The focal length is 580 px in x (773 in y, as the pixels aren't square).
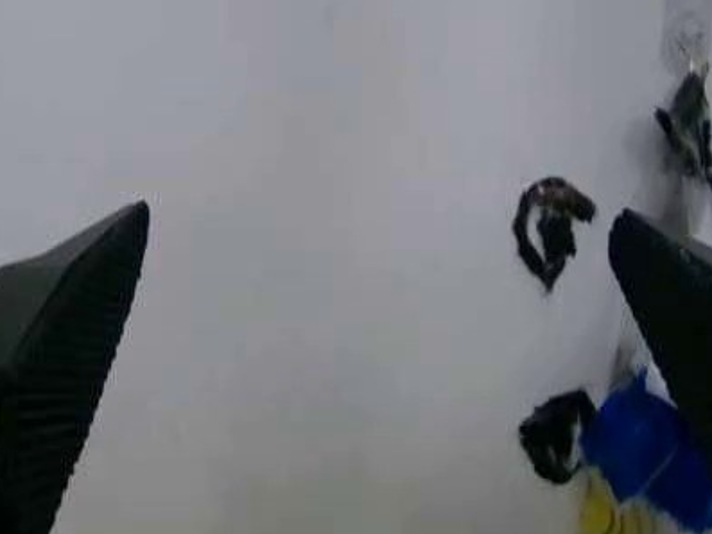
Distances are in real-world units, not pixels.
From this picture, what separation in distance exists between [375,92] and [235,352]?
18.6cm

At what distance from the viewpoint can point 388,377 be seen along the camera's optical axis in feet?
1.55

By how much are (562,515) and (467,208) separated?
0.694 feet

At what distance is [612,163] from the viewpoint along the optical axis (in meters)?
0.47

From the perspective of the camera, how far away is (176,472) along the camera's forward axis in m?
0.47

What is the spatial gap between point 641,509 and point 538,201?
19.2cm

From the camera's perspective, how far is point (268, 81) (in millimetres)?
434

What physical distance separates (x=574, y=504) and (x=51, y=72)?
0.49 metres

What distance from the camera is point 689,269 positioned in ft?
0.33

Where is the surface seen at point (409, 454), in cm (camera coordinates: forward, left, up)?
(48.3, -4.3, -11.4)

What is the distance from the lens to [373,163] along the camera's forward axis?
0.45 meters

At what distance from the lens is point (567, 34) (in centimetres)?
45.3

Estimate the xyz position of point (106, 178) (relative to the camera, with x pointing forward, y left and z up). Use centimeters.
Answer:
(43.0, 18.8, 5.0)

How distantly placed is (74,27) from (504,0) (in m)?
0.32

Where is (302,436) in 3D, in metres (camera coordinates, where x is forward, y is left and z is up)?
(0.472, 0.044, -0.101)

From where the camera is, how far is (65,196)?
1.407 feet

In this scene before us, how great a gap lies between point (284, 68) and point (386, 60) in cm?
7.8

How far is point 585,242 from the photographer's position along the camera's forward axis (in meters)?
0.48
